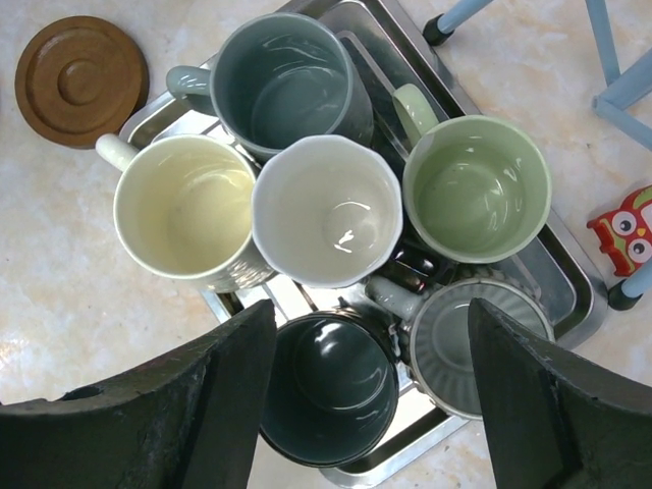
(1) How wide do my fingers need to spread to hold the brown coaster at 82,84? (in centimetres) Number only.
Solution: 10.8
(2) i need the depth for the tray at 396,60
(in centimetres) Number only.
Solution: 35.5
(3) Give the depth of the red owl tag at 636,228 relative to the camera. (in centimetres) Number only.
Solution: 32.0
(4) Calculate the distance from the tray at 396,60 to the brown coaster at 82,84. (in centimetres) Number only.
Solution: 26.4
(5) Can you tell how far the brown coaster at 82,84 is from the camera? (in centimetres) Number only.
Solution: 36.4
